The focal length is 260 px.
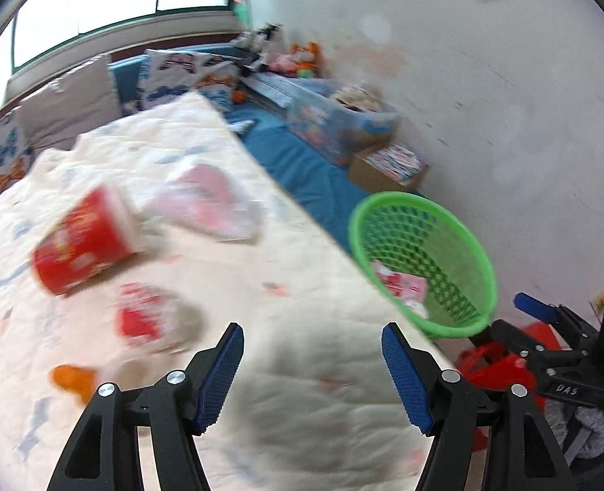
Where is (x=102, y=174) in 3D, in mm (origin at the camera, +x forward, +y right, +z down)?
(299, -312, -117)

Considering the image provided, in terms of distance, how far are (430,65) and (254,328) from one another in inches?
41.81

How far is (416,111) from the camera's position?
0.86 meters

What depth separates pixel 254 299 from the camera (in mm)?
220

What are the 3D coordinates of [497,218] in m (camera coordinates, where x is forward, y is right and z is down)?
(0.739, 0.714, -0.114)

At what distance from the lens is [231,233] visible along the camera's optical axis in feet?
0.77

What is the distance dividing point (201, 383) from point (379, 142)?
1064mm

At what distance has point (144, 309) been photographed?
14.8 centimetres

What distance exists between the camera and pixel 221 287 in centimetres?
22.2

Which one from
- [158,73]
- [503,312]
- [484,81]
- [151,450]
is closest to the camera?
[151,450]

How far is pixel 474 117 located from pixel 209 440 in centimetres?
105.5

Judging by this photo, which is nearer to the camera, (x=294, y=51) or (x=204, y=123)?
(x=204, y=123)

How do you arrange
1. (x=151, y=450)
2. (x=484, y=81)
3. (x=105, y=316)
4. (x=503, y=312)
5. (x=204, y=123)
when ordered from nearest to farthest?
(x=151, y=450), (x=105, y=316), (x=204, y=123), (x=484, y=81), (x=503, y=312)

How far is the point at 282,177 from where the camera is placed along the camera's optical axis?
0.87 metres

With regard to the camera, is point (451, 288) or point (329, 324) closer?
point (329, 324)

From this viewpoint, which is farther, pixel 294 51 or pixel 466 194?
pixel 294 51

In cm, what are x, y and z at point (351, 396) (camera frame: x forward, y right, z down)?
(17.7, 3.9, 12.1)

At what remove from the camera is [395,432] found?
15.8 centimetres

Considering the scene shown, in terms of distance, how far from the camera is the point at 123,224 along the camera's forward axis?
0.18 meters

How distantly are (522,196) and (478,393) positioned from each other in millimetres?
926

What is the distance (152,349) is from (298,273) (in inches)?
5.90

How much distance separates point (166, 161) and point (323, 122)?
2.433 feet

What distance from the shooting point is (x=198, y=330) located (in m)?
0.19
